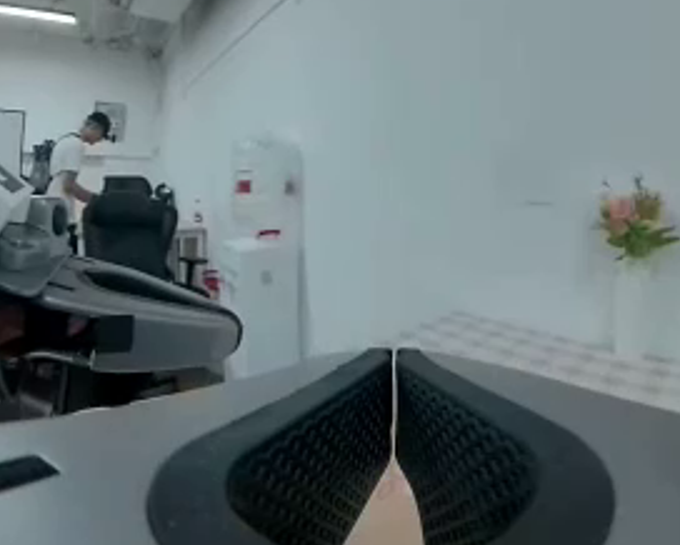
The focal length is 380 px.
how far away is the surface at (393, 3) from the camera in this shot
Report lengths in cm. 104.8
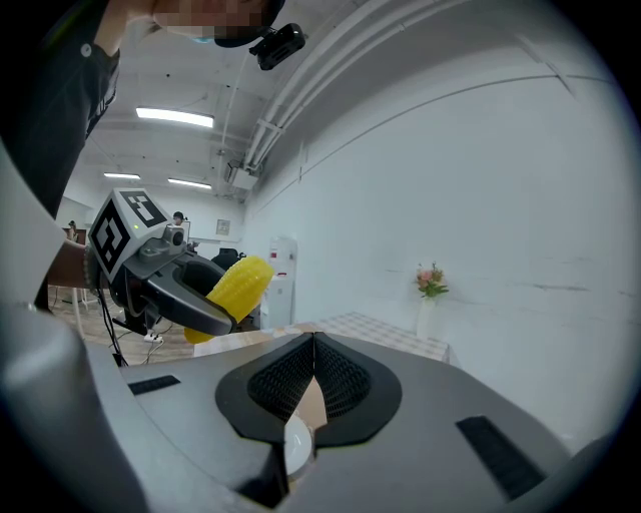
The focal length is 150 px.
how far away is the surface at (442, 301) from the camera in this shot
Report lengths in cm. 57.6
